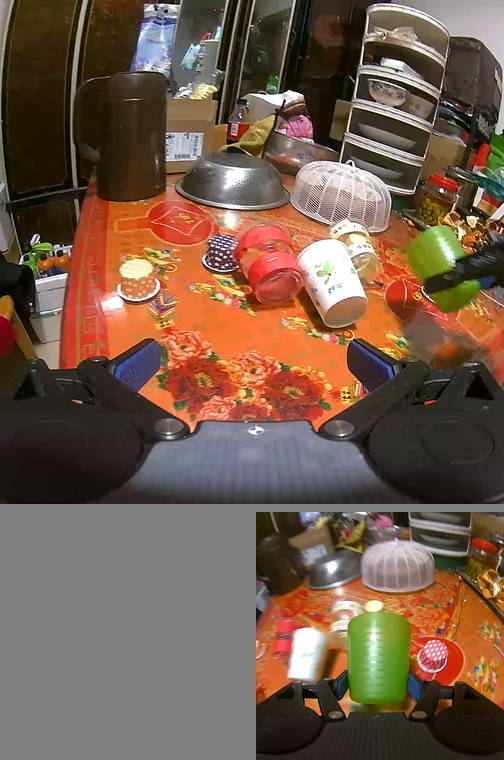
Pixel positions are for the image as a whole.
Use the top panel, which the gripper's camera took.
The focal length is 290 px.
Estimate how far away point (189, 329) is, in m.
0.274
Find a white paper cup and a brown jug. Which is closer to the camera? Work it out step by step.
White paper cup: at (332, 280), depth: about 28.0 cm
Brown jug: at (133, 135), depth: about 45.5 cm
Compare the depths: 28.0 < 45.5
Closer to the camera: white paper cup
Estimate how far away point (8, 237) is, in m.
0.823
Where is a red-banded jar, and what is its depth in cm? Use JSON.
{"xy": [270, 263], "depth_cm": 28.8}
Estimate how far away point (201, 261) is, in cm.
36.8
